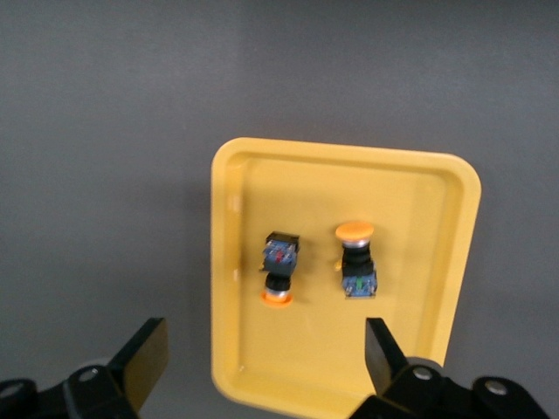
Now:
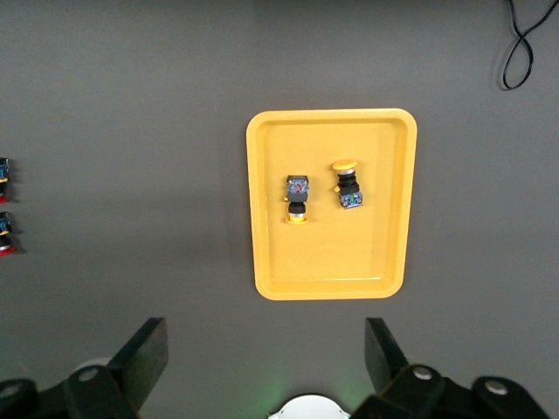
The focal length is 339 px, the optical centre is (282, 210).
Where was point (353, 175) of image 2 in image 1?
[366, 248]
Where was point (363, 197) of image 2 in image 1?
[379, 283]
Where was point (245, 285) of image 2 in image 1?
[206, 366]
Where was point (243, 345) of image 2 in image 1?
out of view
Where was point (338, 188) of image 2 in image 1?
[340, 264]
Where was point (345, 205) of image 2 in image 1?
[349, 291]
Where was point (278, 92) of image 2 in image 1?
[269, 111]
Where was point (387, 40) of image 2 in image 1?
[445, 44]
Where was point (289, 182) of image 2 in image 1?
[268, 243]
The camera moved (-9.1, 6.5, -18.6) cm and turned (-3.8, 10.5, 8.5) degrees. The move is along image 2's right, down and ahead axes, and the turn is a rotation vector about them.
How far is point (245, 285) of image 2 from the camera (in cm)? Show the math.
Same point in image 1: (206, 366)
Lens distortion: small
Without the rotation = (206, 366) rotated by (3.8, -10.5, -8.5) degrees = (164, 361)
Parallax in x = 164 − 245 = -81 px
Pixels from centre = 164 − 282 = -118 px
Depth = (focal length × move right − pixels from centre × move ahead) ÷ parallax = (339 × (-9.1) − (-118) × (-18.6)) ÷ (-81) = (-3084.9 − 2194.8) ÷ (-81) = -5279.7 ÷ (-81) = 65.2 cm
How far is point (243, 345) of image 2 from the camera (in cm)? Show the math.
Same point in image 1: out of view, so can't triangulate
Depth ≈ 68.9 cm
